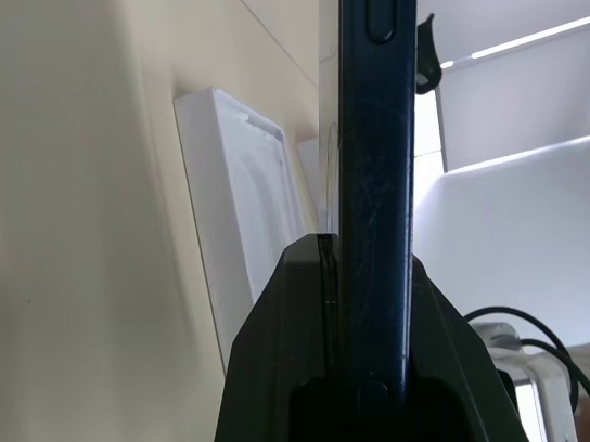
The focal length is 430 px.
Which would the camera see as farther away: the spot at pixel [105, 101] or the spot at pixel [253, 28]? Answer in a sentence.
Of the pair the spot at pixel [105, 101] and the spot at pixel [253, 28], the one farther out is the spot at pixel [253, 28].
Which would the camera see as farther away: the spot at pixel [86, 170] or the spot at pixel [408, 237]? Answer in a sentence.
Of the pair the spot at pixel [86, 170] and the spot at pixel [408, 237], the one farther out is the spot at pixel [86, 170].
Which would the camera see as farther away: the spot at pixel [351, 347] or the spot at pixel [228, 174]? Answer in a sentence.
Of the pair the spot at pixel [351, 347] and the spot at pixel [228, 174], the one farther out is the spot at pixel [228, 174].
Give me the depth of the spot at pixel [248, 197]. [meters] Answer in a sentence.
The depth at the spot at pixel [248, 197] is 0.249 m.
